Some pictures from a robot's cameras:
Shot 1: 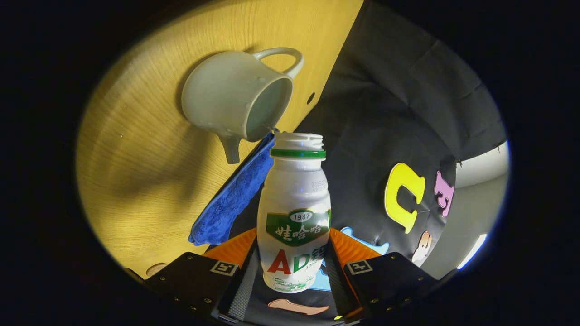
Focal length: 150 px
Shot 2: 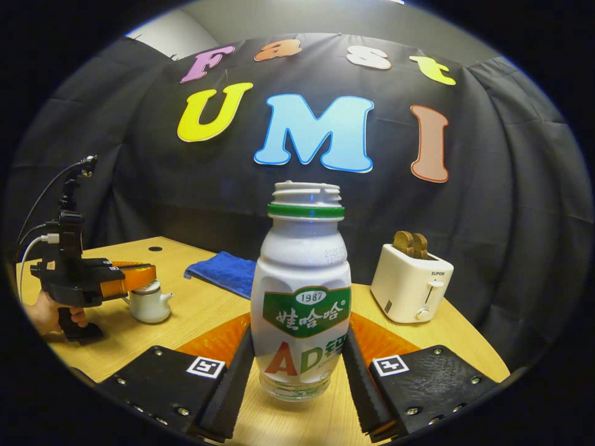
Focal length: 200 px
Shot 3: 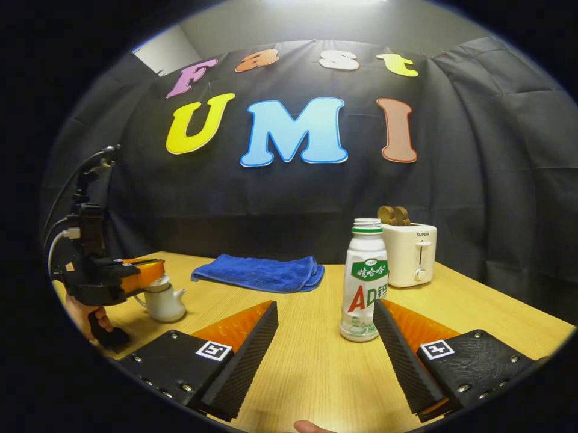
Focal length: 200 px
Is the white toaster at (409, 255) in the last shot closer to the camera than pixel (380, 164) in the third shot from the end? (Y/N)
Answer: Y.
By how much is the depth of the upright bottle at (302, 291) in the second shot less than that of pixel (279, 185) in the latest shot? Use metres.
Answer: 0.514
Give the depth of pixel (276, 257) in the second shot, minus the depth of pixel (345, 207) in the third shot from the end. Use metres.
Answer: -0.345
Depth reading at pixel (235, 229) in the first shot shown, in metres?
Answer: 0.403
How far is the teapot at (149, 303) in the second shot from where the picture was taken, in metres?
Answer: 0.218
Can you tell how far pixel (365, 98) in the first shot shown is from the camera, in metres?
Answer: 0.491
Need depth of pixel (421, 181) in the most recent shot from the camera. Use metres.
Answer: 0.540
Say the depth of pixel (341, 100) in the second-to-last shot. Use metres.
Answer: 0.499
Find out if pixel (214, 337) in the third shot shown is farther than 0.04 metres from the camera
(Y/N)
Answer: Y.
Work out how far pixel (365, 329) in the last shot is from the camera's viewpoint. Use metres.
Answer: 0.199
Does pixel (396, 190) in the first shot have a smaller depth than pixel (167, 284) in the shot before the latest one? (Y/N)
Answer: N.
